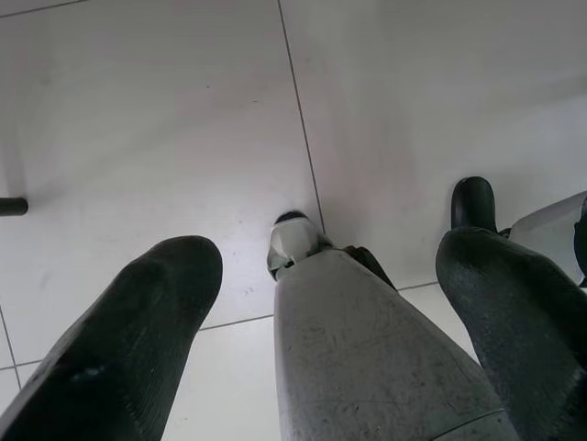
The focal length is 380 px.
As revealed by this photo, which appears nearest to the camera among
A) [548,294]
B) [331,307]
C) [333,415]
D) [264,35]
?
[548,294]

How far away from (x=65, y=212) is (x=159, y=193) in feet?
0.524

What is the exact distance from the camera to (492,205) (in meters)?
0.599

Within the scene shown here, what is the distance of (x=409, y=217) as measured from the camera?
1.976 ft

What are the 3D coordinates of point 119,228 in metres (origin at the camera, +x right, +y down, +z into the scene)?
(-0.288, 0.010, 0.605)

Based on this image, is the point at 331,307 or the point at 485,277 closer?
the point at 485,277

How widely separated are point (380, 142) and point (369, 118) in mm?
43

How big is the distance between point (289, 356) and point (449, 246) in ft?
0.257

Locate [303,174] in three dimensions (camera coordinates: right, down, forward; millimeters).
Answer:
(10, -76, 594)

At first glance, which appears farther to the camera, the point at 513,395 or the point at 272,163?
the point at 272,163

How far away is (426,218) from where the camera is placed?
1.978ft

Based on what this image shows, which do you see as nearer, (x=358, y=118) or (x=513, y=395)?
(x=513, y=395)

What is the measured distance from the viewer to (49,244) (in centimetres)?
61.1

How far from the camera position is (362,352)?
126 mm

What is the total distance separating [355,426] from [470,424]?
3.0cm

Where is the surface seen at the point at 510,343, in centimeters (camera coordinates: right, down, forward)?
(4.2, 2.4, 7.2)

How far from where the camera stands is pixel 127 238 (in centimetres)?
60.6

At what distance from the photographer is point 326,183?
1.990ft

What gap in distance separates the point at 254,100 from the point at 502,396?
56.2 centimetres

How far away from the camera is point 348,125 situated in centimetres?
59.5

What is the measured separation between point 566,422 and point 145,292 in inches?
2.99

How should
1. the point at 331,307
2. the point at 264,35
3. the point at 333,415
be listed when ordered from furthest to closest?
the point at 264,35 > the point at 331,307 > the point at 333,415

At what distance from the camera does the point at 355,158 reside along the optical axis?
0.600 meters
